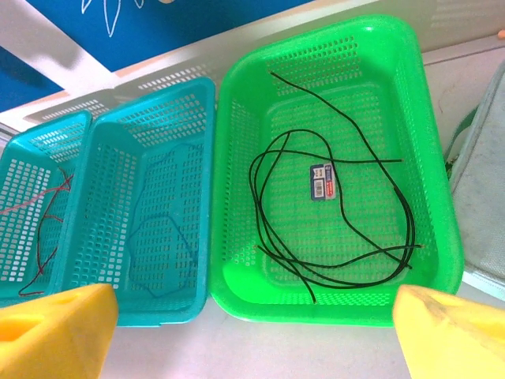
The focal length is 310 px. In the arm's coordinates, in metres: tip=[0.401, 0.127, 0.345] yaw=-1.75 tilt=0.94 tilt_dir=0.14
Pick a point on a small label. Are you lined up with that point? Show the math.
Small label: pixel (321, 180)
Spot straight below the gripper: (351, 316)
Offset right in the picture ≈ -0.032 m
Offset up in the picture ≈ 0.183 m
Picture right, in the arm's axes = (cos(yaw), sin(yaw)) = (cos(-1.75), sin(-1.75)) = (-0.178, -0.984)
Picture up, in the arm's axes = (-sin(yaw), cos(yaw)) = (0.984, -0.178)
Move = offset right * picture right + offset up * picture up = -0.032 * (-0.178, -0.984) + 0.183 * (0.984, -0.178) = (0.186, -0.001) m
Goal = tip + move = (0.401, 0.127) + (0.186, -0.001) = (0.587, 0.126) m
Length of the move = sqrt(0.186^2 + (-0.001)^2) = 0.186 m
Lined up (within 0.02 m)? 0.186 >= 0.02, so no
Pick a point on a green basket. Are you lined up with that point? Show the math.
Green basket: pixel (316, 35)
Spot straight below the gripper: (351, 316)
Offset right in the picture ≈ -0.004 m
Offset up in the picture ≈ 0.357 m
Picture right, in the arm's axes = (cos(yaw), sin(yaw)) = (cos(-1.75), sin(-1.75)) = (-0.178, -0.984)
Picture up, in the arm's axes = (-sin(yaw), cos(yaw)) = (0.984, -0.178)
Move = offset right * picture right + offset up * picture up = -0.004 * (-0.178, -0.984) + 0.357 * (0.984, -0.178) = (0.352, -0.060) m
Goal = tip + move = (0.401, 0.127) + (0.352, -0.060) = (0.753, 0.067) m
Length of the move = sqrt(0.352^2 + (-0.060)^2) = 0.357 m
Lined up (within 0.02 m)? 0.357 >= 0.02, so no
